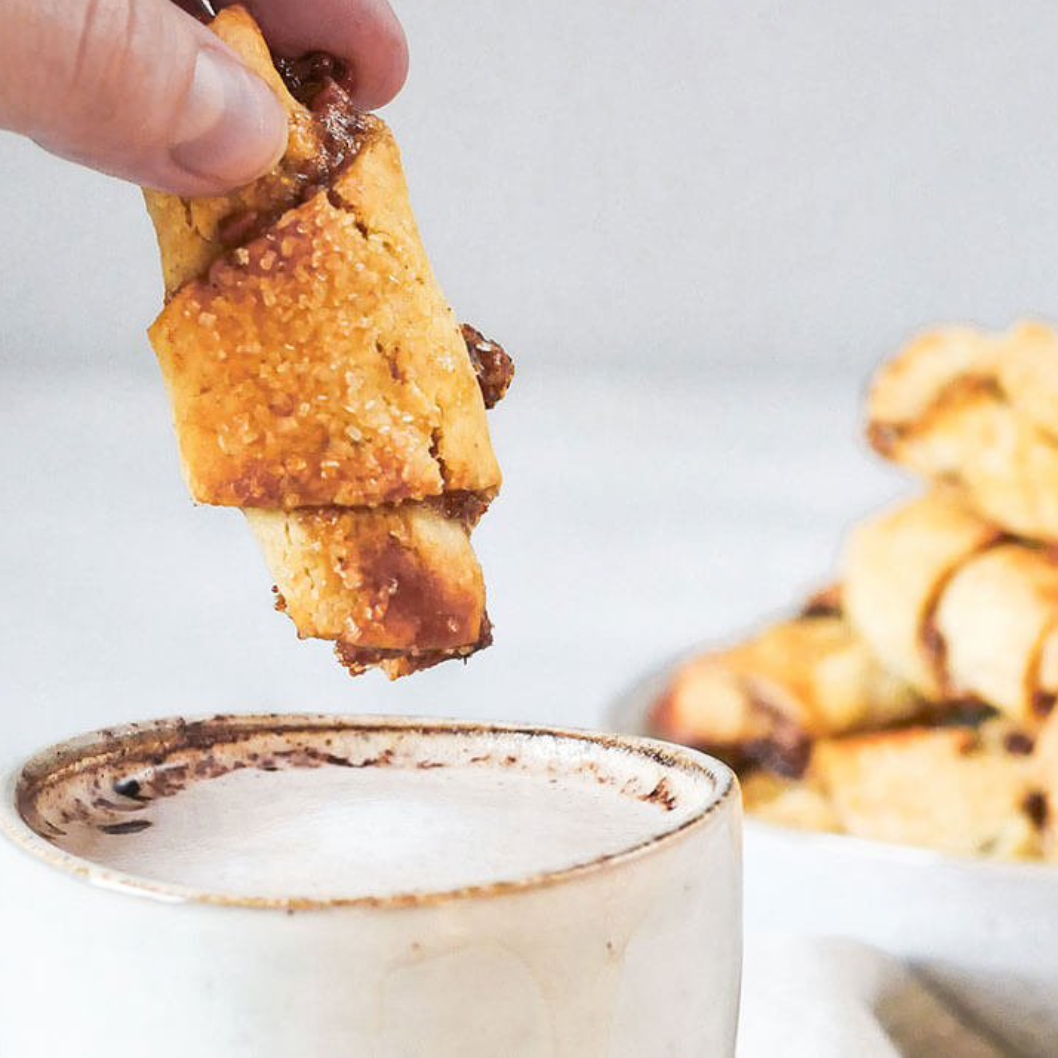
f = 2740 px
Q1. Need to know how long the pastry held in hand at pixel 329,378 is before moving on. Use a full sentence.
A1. Measured along its longest side, the pastry held in hand at pixel 329,378 is about 77mm.

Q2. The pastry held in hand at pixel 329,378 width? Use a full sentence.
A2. For the pastry held in hand at pixel 329,378, the width is 37mm.

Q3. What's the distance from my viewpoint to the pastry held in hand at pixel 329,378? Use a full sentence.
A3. Along the camera's viewing axis, the pastry held in hand at pixel 329,378 is 308mm out.

